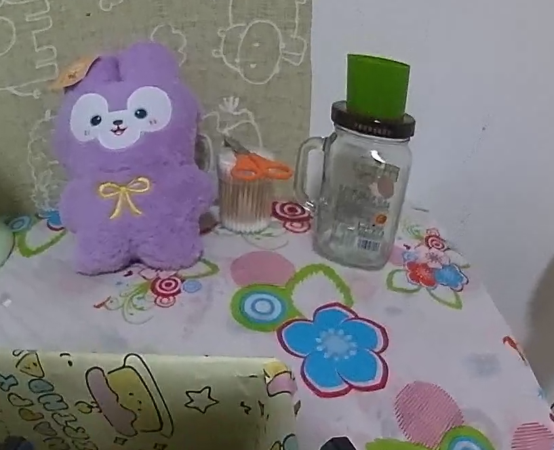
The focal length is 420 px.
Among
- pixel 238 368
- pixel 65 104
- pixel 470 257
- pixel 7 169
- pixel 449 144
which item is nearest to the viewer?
pixel 238 368

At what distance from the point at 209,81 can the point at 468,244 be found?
0.41 meters

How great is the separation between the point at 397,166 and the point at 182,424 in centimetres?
26.9

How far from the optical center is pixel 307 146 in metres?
0.38

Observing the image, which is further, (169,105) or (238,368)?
(169,105)

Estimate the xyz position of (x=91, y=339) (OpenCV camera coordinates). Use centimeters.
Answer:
(-13.8, 8.3, 28.1)

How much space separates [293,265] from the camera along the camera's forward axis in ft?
1.25

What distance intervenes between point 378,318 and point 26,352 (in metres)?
0.26

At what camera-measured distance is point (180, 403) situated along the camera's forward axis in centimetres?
15.3

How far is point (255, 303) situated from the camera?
13.08 inches

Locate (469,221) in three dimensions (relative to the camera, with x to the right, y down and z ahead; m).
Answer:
(0.273, -0.020, 0.550)

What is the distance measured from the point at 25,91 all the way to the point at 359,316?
1.341ft

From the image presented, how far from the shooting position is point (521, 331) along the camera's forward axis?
0.68m

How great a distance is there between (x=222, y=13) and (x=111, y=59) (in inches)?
4.71

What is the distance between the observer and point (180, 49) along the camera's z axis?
0.40 metres

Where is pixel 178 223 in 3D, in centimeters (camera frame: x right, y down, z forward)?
(-8.3, -0.2, 35.2)

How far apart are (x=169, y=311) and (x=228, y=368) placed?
0.18 m

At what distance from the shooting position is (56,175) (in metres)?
0.44

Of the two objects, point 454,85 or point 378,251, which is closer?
point 378,251

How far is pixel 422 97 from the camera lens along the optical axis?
1.517 ft

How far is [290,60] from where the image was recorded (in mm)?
426

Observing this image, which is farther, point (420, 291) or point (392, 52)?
point (392, 52)

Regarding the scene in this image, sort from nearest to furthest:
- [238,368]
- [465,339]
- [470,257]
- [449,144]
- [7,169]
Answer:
[238,368]
[465,339]
[7,169]
[449,144]
[470,257]
